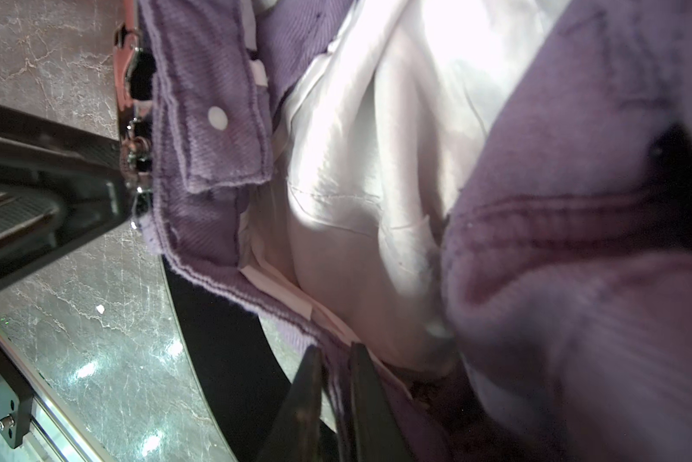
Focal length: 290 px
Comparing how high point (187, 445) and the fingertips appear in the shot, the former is lower.
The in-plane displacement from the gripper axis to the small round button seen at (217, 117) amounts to 0.041 metres to the left and 0.067 metres up.
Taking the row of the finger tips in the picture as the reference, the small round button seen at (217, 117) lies above it.
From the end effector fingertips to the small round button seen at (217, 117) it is 0.087 metres.
